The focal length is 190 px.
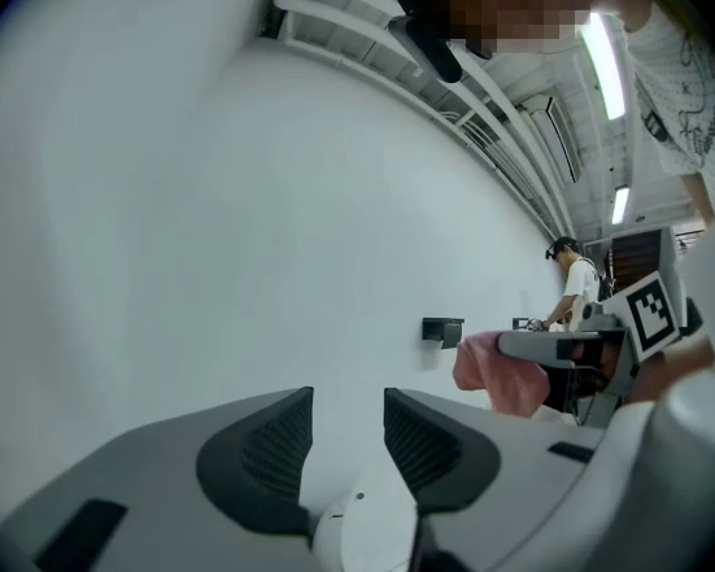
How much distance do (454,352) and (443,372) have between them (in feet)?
0.433

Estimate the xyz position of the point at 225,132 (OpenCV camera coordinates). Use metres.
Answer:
(-0.485, -0.584, 0.542)

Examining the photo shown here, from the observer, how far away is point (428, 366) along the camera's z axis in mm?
836

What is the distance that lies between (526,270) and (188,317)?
2540 mm

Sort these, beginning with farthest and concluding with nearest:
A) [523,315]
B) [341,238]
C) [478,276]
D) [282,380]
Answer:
[523,315], [478,276], [341,238], [282,380]

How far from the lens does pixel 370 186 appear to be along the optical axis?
0.817 metres

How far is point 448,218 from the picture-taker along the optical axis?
3.476 ft

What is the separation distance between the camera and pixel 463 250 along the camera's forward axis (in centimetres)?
109.1

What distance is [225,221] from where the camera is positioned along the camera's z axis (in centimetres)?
52.3

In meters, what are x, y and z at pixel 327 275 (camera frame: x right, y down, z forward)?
(-0.102, -0.036, 0.664)

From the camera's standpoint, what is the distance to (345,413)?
621 mm

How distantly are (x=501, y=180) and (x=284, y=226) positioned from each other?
89.43 inches

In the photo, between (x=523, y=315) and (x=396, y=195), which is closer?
(x=396, y=195)

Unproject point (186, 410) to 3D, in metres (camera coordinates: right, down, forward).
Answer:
(-0.494, 0.359, 0.389)

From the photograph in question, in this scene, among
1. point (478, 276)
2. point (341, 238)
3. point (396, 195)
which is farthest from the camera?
point (478, 276)

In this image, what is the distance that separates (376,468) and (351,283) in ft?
2.597

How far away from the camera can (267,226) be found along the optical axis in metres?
0.588

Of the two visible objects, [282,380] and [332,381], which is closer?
[282,380]

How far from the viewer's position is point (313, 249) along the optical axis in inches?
25.72

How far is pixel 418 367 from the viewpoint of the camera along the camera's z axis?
0.806 meters

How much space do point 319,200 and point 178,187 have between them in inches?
19.30

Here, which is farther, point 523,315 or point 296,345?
point 523,315

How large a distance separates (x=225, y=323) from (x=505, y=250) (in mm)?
1917
